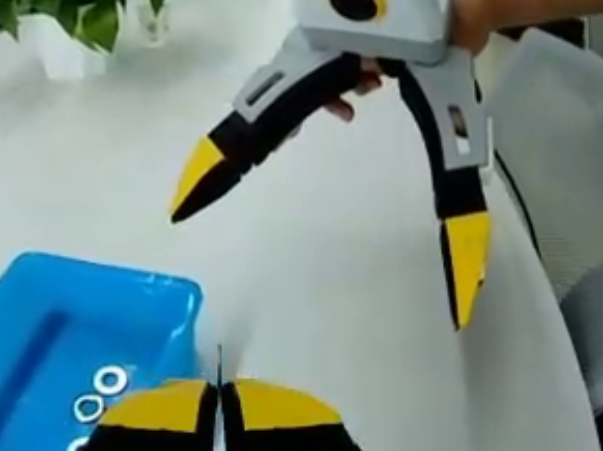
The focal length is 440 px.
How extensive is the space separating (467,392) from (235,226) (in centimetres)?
22.3

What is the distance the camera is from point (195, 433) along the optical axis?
0.083m

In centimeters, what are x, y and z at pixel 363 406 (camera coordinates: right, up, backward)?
(3.9, -10.5, -23.8)

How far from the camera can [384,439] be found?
22.1 cm

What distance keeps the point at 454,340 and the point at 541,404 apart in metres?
0.079

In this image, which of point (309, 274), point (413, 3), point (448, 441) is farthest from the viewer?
point (309, 274)

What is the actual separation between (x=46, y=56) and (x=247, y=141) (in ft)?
1.927

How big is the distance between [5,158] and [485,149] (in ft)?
1.606

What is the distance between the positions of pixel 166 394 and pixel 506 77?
0.571 meters

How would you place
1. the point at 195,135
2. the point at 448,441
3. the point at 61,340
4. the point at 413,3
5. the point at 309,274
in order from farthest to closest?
the point at 195,135
the point at 309,274
the point at 61,340
the point at 448,441
the point at 413,3

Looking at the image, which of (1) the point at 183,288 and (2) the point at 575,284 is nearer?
(1) the point at 183,288

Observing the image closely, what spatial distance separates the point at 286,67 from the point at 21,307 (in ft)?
0.712

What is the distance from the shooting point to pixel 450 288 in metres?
0.186

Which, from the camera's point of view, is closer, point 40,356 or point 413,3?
point 413,3

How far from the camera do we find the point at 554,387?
0.805ft

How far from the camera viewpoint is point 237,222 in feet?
1.195

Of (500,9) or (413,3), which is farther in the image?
(500,9)

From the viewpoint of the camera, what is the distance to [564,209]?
374mm

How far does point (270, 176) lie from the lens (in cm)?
42.6

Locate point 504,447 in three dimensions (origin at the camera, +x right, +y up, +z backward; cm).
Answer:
(12.5, -13.1, -21.4)

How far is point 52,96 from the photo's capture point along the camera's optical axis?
0.575 m

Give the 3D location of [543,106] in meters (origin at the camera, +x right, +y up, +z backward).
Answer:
(0.289, 0.127, -0.441)

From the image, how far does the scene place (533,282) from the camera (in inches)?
12.86
